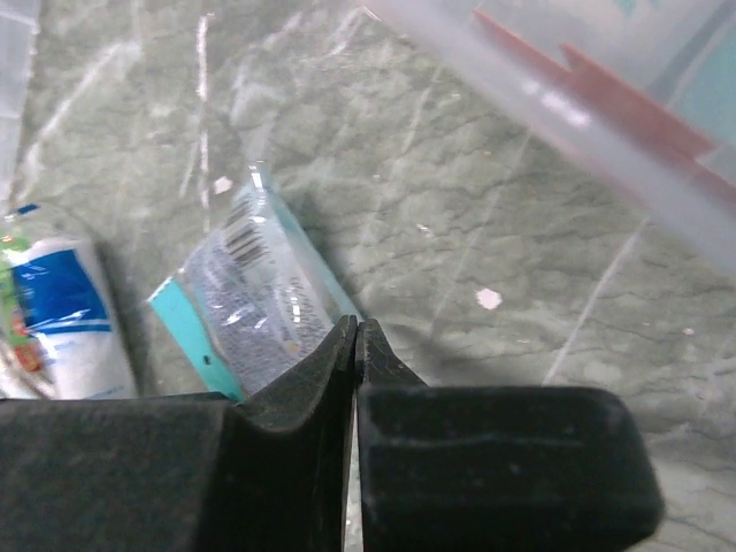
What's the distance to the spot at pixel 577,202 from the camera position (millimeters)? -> about 130 millimetres
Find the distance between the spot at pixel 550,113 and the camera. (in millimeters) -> about 129 millimetres
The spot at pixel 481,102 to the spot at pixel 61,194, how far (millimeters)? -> about 206 millimetres
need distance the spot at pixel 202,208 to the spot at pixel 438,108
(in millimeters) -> about 104 millimetres
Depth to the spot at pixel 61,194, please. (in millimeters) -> about 221 millimetres
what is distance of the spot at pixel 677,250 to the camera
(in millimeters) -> about 122 millimetres
